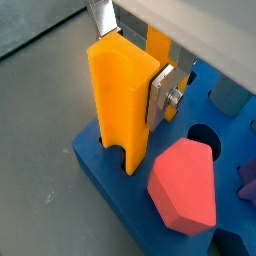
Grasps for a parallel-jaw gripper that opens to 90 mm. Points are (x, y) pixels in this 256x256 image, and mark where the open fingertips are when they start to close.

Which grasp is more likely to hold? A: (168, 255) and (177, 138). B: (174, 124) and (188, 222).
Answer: A

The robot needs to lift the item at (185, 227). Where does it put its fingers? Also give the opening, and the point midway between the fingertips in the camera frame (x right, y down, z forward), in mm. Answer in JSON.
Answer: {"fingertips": [[148, 156], [213, 237]], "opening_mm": 79, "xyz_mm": [52, 48, 152]}

